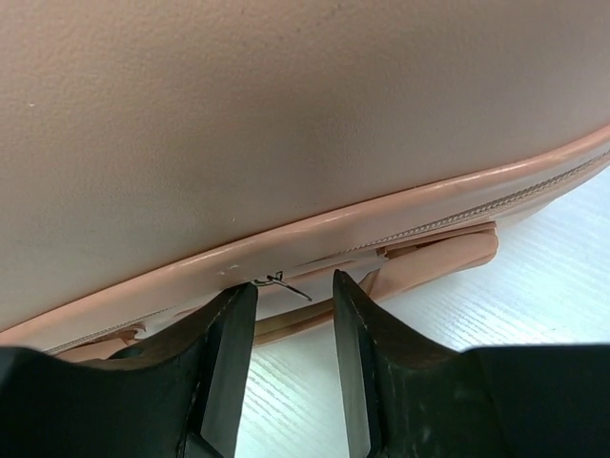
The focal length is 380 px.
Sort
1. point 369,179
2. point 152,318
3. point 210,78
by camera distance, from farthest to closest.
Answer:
point 152,318
point 369,179
point 210,78

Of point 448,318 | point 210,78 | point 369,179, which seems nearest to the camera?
point 210,78

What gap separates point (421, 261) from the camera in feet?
0.482

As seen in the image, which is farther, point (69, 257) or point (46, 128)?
point (69, 257)

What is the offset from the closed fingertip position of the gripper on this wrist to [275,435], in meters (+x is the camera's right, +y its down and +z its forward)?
(-0.011, 0.095, 0.062)

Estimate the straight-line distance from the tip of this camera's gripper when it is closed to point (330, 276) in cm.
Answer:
1.6

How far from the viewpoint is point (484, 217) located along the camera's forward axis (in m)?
0.120

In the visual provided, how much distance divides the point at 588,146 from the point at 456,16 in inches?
2.33

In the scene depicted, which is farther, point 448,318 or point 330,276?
point 448,318

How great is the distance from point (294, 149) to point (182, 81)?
0.026 metres

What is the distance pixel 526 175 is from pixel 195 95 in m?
0.084

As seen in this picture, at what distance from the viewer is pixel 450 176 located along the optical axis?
0.317 feet

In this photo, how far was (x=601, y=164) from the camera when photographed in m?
0.108

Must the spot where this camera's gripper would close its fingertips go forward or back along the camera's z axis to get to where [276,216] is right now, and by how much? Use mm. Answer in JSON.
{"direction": "back", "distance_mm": 52}

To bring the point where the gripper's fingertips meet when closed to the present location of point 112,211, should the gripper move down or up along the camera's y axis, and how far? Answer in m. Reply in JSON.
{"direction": "up", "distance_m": 0.025}

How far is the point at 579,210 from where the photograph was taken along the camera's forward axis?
206 mm

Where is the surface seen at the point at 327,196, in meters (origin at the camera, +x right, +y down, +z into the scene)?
(0.006, -0.010, 0.094)

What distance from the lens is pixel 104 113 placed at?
0.064 m

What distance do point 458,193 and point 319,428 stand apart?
16.3cm

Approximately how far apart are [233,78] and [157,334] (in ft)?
0.196

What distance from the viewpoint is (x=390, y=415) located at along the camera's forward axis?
53 millimetres

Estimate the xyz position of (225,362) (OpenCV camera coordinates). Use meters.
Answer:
(-0.020, 0.032, 0.094)

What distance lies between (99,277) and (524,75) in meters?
0.115

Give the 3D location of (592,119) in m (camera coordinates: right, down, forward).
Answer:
(0.072, -0.029, 0.091)

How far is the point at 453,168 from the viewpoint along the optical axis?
0.310 ft

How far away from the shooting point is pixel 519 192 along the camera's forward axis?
10.7cm

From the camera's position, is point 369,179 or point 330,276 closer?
point 369,179
